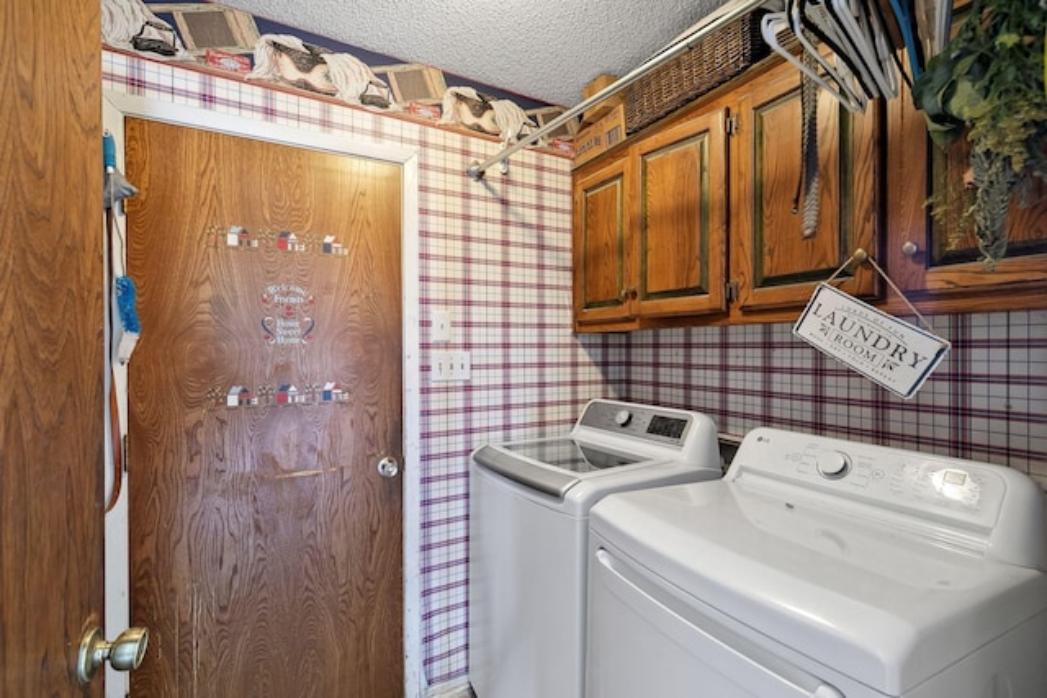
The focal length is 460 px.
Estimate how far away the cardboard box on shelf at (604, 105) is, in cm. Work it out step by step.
Edge pixels: (616, 75), (582, 125)
Physical span ≈ 23.8 cm
Span in pixels = √((616 - 582)² + (125 - 75)²) = 60 px
Distance from the camera = focal length · physical span / span in pixels = 460 · 23.8 / 60 = 182.5 cm
